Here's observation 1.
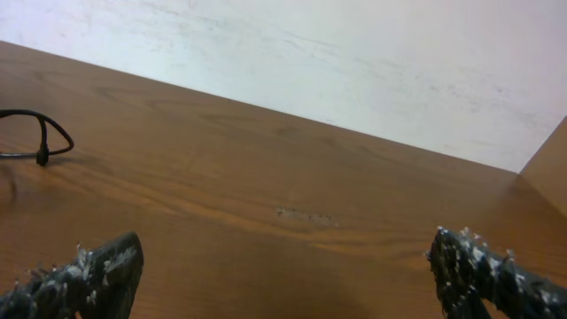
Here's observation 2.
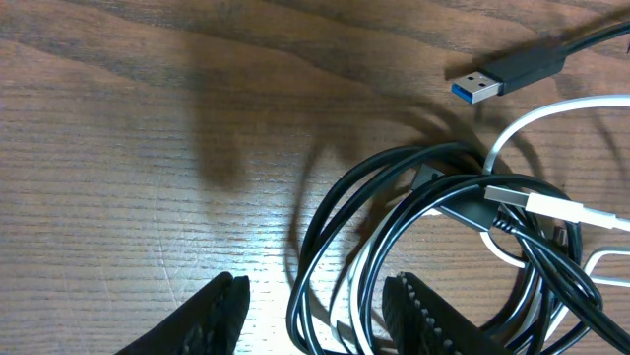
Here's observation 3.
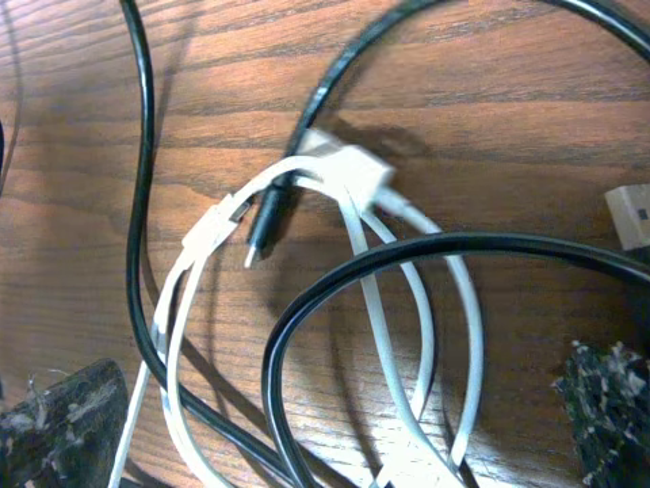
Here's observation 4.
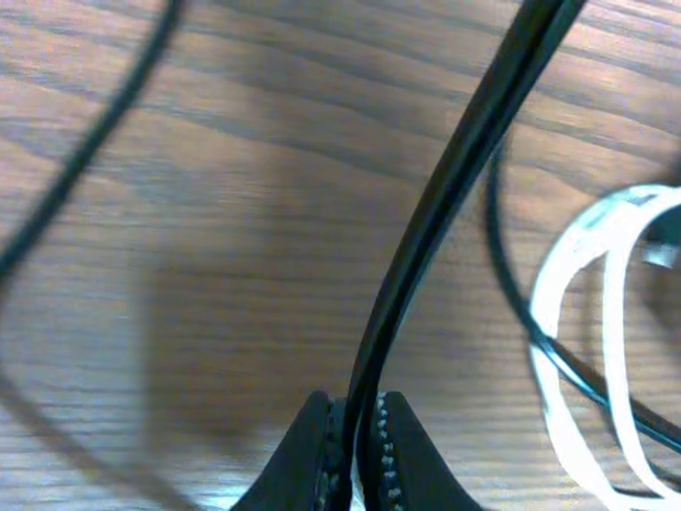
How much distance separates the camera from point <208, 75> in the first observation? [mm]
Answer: Seen from the camera, point <208, 75> in the first observation lies at a depth of 568 mm.
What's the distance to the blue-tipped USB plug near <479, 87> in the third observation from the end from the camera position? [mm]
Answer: From where the picture was taken, the blue-tipped USB plug near <479, 87> in the third observation from the end is about 115 mm away.
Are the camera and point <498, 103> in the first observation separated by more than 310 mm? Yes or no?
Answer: yes
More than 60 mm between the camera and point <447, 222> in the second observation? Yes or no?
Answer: yes
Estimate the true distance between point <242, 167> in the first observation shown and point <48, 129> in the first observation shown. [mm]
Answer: distance from point <242, 167> in the first observation shown to point <48, 129> in the first observation shown is roughly 261 mm
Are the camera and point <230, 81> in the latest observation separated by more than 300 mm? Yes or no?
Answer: no
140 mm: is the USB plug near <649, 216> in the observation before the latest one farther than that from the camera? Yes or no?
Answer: no
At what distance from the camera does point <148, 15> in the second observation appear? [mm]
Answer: The camera's distance to point <148, 15> in the second observation comes out to 106 mm.
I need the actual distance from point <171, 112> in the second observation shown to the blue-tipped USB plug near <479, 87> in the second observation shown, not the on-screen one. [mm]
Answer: Point <171, 112> in the second observation shown and the blue-tipped USB plug near <479, 87> in the second observation shown are 112 mm apart.
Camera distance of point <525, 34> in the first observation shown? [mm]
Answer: Measured from the camera, point <525, 34> in the first observation shown is 497 mm away.
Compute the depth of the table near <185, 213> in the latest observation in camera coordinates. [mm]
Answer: The depth of the table near <185, 213> in the latest observation is 120 mm.
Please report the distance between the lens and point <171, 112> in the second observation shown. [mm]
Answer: From where the picture was taken, point <171, 112> in the second observation shown is about 114 mm away.
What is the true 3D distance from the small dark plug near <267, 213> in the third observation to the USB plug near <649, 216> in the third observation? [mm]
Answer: Measured in 3D, the distance from the small dark plug near <267, 213> in the third observation to the USB plug near <649, 216> in the third observation is 96 mm.
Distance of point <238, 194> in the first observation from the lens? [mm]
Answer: The camera's distance to point <238, 194> in the first observation comes out to 359 mm.
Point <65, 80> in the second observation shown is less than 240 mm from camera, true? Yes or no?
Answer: yes
